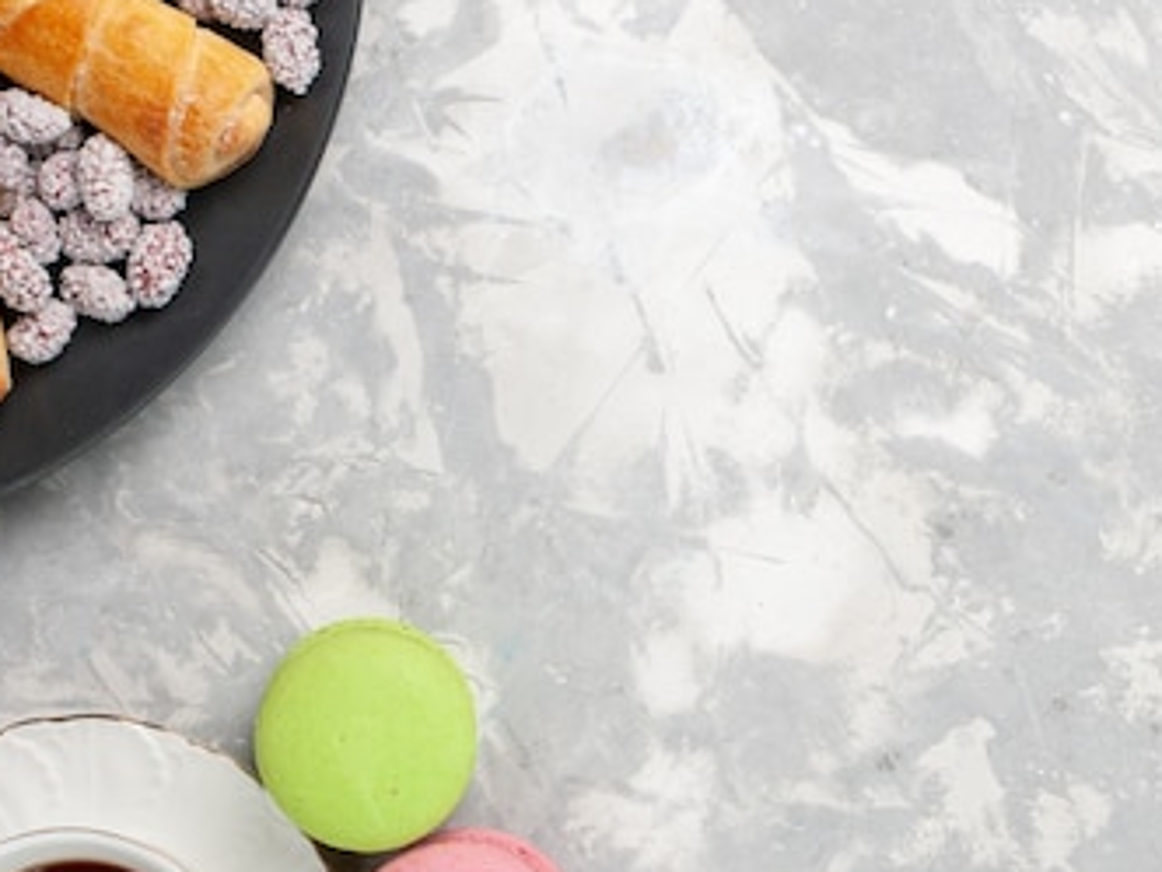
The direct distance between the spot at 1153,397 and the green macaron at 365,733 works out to 230 mm.
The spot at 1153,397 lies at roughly 893 mm from the camera.
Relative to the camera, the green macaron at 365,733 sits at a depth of 821 mm.
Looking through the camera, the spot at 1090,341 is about 891 mm away.
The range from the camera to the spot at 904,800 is 890 mm.
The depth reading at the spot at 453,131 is 876 mm.
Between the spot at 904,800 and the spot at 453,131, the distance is 213 mm.
